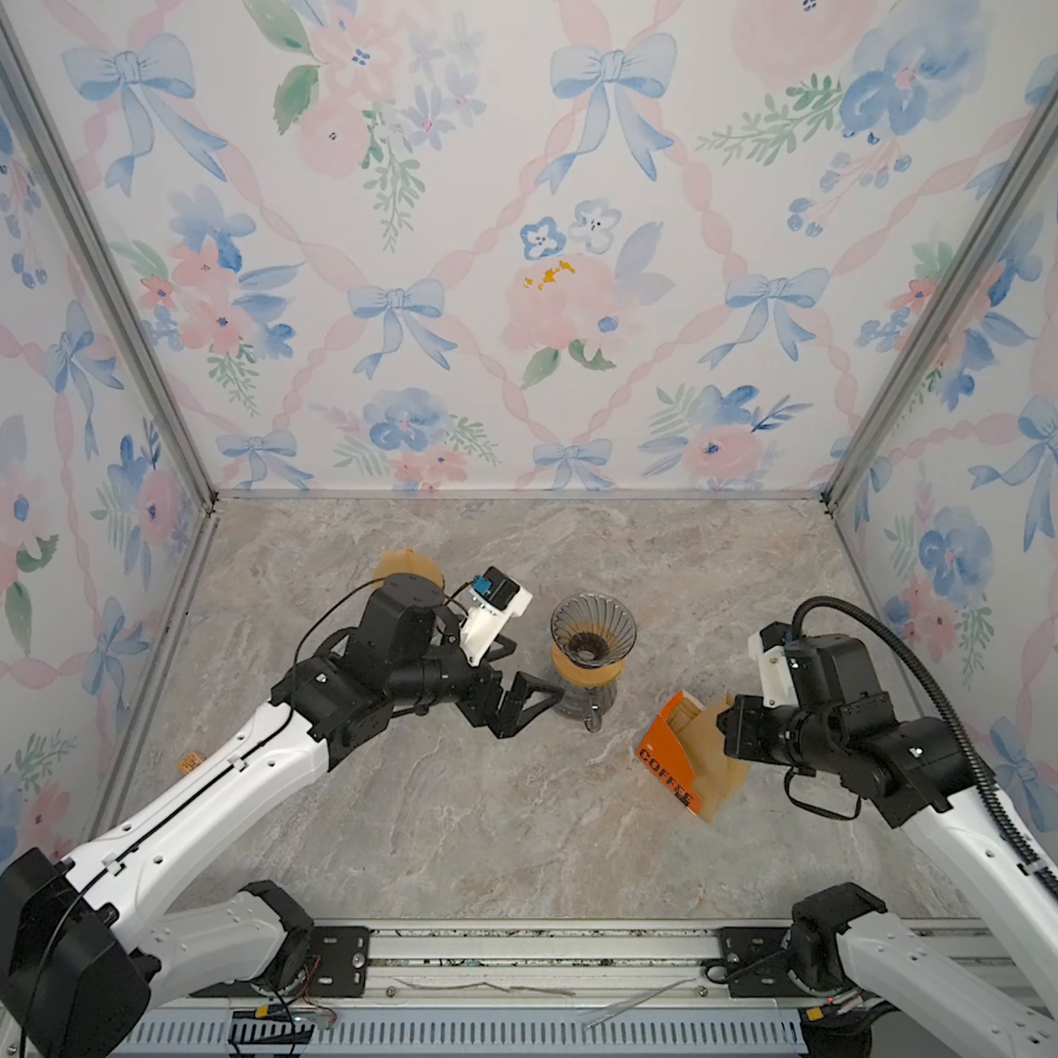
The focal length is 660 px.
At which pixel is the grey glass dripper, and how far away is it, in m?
(589, 629), 0.906 m
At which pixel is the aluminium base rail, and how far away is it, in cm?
(458, 990), 74.2 cm
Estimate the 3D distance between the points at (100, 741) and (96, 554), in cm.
27.2
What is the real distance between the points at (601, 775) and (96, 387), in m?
0.901
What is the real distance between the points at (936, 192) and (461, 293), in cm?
65.0
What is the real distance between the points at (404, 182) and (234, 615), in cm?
69.1
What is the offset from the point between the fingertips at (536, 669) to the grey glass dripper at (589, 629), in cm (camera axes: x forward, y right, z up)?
17.9, 8.7, 2.7
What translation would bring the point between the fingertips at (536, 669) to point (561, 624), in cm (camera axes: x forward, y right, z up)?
14.5, 4.4, 3.6
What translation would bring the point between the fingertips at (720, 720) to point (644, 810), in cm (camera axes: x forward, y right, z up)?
9.2, -6.9, -14.1
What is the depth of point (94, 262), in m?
0.899
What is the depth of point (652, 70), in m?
0.785
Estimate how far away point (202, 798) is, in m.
0.463
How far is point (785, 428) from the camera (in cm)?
117.8
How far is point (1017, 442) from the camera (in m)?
0.864
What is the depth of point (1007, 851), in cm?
46.5
